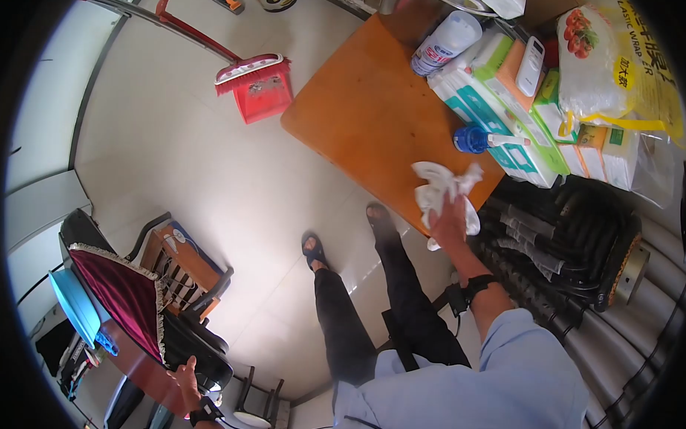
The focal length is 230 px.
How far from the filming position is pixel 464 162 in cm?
53.0

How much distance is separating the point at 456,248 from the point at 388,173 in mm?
246

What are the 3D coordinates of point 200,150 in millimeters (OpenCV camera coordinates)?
(-724, -321, 955)

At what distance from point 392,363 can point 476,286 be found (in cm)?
25.4

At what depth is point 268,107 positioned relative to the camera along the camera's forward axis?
2.912ft

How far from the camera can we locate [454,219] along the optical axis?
0.538m

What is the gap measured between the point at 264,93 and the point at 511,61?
0.939 m

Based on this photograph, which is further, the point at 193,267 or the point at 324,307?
the point at 193,267

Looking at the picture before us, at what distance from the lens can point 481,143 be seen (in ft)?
1.392

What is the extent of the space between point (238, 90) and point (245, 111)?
0.395 feet

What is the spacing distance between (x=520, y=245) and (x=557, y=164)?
315 mm

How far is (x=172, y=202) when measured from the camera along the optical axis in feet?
3.525

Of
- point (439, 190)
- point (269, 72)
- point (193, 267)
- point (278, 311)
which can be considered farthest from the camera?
point (278, 311)

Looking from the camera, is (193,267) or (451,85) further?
(193,267)

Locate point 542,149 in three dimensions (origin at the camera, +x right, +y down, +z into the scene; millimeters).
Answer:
(423, -140, 331)

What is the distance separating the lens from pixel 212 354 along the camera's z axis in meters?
0.535

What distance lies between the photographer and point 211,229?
1.066 m

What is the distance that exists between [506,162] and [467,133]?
6.39 inches

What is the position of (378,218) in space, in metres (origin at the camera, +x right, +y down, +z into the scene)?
(0.158, 0.016, 1.002)

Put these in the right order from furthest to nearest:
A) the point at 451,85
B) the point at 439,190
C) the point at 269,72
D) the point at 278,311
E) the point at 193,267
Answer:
the point at 278,311 > the point at 193,267 > the point at 269,72 > the point at 439,190 > the point at 451,85

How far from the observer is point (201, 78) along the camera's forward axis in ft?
2.924

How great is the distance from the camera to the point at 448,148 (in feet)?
1.714
